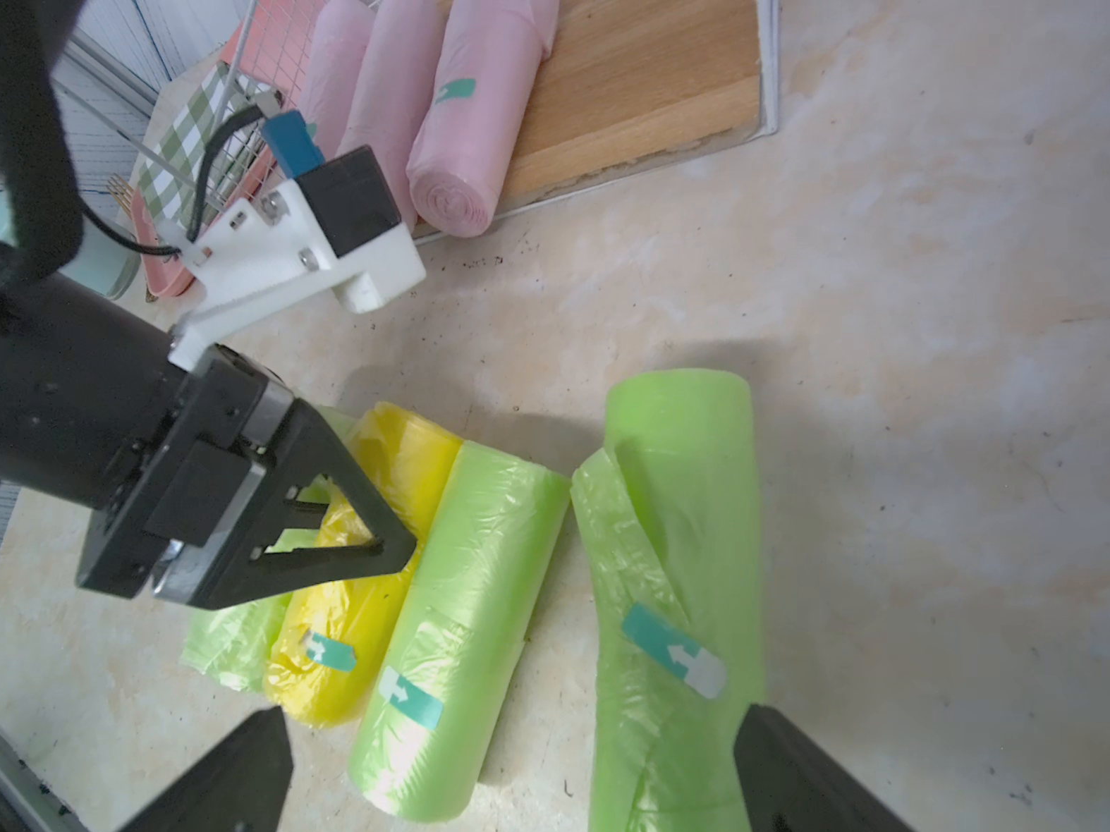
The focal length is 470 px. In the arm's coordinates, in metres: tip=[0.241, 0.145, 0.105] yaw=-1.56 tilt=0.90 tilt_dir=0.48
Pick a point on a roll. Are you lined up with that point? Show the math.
Roll: at (500, 33)
Where the gripper would land, going straight down: (606, 687)
Error right in the picture ≈ -0.035 m
Error up in the picture ≈ 0.263 m
Picture right, in the arm's axes = (cos(yaw), sin(yaw)) = (cos(-1.56), sin(-1.56)) = (0.011, -1.000)
Picture up, in the arm's axes = (-sin(yaw), cos(yaw)) = (1.000, 0.011)
Move = error right · picture right + error up · picture up = -0.035 · (0.011, -1.000) + 0.263 · (1.000, 0.011) = (0.263, 0.038) m
Goal = tip + move = (0.241, 0.145) + (0.263, 0.038) = (0.504, 0.183) m
Distance to move = √(0.263² + 0.038²) = 0.266 m
Lined up (within 0.02 m)? 0.266 ≥ 0.02, so no
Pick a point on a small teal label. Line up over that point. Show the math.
Small teal label: at (415, 703)
Where the gripper would land, going straight down: (606, 687)
Error right in the picture ≈ -0.071 m
Error up in the picture ≈ -0.009 m
Picture right, in the arm's axes = (cos(yaw), sin(yaw)) = (cos(-1.56), sin(-1.56)) = (0.011, -1.000)
Picture up, in the arm's axes = (-sin(yaw), cos(yaw)) = (1.000, 0.011)
Move = error right · picture right + error up · picture up = -0.071 · (0.011, -1.000) + (-0.009) · (1.000, 0.011) = (-0.010, 0.071) m
Goal = tip + move = (0.241, 0.145) + (-0.010, 0.071) = (0.231, 0.216) m
Distance to move = √((-0.010)² + 0.071²) = 0.072 m
Lined up already (within 0.02 m)? 0.072 ≥ 0.02, so no
